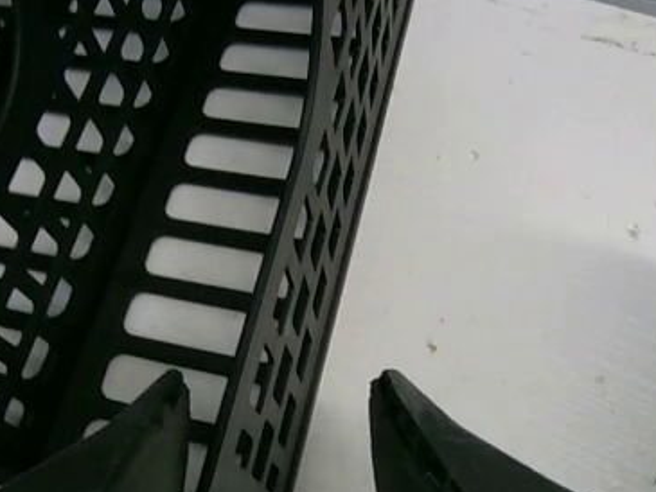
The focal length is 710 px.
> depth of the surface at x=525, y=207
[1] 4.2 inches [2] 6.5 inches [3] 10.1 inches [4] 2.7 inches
3
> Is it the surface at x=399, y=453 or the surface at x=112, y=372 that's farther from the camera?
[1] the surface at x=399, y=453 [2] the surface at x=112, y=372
2
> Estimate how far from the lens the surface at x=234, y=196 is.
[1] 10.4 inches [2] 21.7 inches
1
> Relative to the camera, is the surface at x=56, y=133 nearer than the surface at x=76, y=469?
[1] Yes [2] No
2
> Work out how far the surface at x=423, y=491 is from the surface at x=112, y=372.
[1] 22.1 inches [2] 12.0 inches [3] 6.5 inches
3
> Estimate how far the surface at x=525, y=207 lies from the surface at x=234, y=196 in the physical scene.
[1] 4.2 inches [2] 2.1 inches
1
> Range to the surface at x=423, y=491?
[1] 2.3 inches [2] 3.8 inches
2
